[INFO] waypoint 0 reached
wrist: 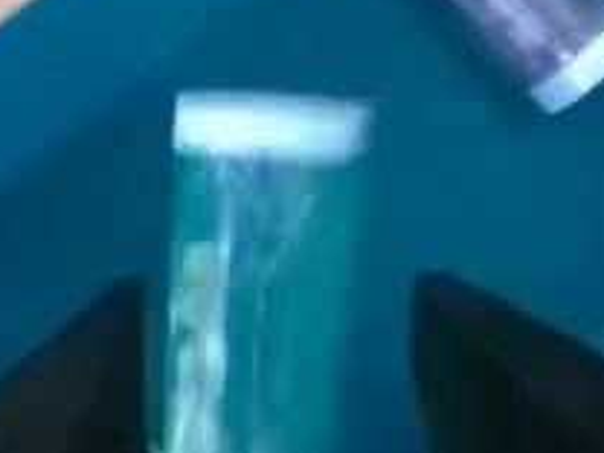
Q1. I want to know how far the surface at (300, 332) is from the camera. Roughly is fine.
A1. 20 cm

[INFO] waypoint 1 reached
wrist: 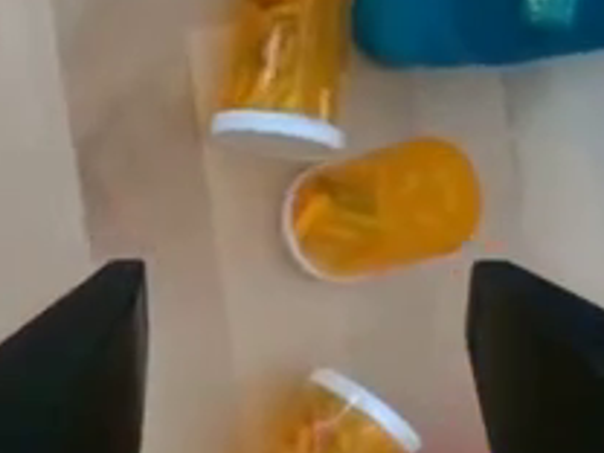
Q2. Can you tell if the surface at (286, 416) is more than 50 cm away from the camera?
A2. No

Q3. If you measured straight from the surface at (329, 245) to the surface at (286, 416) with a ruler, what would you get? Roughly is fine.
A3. 7 cm

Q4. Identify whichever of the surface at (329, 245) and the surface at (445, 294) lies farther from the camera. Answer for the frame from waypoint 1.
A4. The surface at (445, 294)

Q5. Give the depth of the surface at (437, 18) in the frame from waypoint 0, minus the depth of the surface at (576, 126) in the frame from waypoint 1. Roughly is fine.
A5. -23 cm

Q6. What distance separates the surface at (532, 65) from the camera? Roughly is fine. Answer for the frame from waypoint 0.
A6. 20 cm

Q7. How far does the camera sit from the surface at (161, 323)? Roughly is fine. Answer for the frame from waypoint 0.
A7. 20 cm

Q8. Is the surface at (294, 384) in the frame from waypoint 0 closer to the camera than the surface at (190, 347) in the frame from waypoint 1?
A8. Yes

